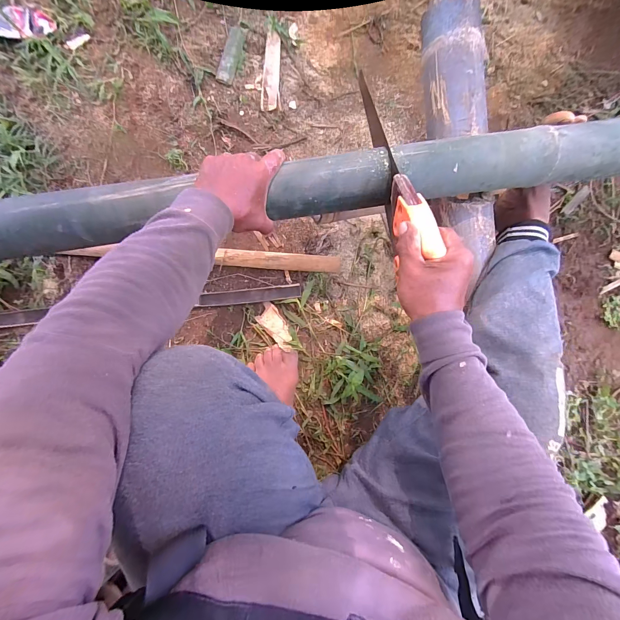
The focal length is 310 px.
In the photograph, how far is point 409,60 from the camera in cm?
74.6

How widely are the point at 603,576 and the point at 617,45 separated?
3.966 ft

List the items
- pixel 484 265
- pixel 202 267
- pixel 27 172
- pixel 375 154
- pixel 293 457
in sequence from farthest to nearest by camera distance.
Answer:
pixel 27 172 → pixel 484 265 → pixel 375 154 → pixel 202 267 → pixel 293 457

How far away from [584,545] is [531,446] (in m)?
0.069

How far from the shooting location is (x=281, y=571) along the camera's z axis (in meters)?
0.195

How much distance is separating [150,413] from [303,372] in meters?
0.438

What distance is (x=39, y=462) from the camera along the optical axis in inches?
5.92

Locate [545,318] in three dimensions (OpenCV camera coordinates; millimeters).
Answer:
(339, 12, 442)

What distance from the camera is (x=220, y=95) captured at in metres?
0.680

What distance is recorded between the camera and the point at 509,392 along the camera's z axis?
0.383 metres

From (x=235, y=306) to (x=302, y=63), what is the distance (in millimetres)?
594

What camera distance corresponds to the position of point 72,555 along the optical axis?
0.461ft

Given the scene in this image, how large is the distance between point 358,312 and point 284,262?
0.187m

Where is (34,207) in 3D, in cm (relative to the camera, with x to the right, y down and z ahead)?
(-38.2, -14.3, 42.7)

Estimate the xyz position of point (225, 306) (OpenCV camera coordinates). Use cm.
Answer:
(-17.4, -0.7, 63.1)

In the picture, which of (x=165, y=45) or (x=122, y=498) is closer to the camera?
(x=122, y=498)

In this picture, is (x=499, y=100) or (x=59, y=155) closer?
(x=59, y=155)

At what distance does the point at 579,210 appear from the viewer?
2.351ft

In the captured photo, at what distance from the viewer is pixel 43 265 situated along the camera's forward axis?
613 millimetres

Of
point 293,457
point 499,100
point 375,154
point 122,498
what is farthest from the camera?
point 499,100

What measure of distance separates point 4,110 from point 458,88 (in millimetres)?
896

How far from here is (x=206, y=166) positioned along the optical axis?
401mm

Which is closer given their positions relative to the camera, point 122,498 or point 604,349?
point 122,498
